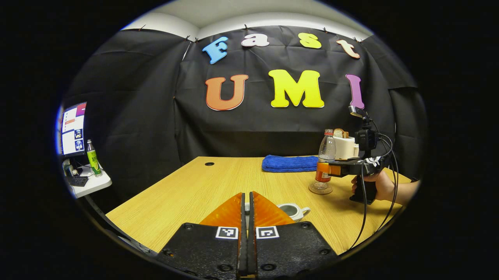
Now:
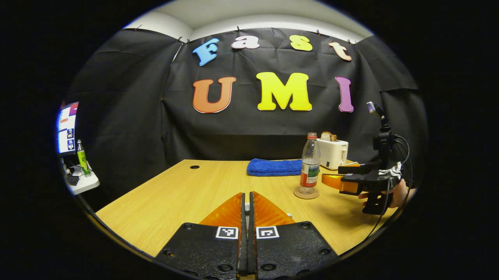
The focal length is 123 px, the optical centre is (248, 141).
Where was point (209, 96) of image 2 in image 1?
[222, 93]
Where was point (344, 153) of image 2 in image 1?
[355, 150]
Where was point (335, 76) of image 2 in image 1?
[345, 74]
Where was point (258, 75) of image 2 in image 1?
[270, 73]
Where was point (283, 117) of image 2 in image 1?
[296, 114]
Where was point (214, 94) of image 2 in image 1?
[227, 92]
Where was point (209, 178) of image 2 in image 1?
[224, 175]
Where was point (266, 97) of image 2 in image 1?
[279, 94]
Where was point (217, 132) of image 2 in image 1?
[231, 129]
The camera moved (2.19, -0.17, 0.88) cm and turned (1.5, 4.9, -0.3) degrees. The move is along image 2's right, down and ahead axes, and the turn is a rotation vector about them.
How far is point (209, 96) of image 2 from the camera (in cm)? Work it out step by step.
Same point in image 1: (222, 93)
Lens distortion: too large to triangulate
Depth by eye ~ 74.5 cm
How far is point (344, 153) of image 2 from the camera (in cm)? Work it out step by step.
Same point in image 1: (355, 150)
Lens distortion: too large to triangulate
Depth by eye ~ 46.0 cm
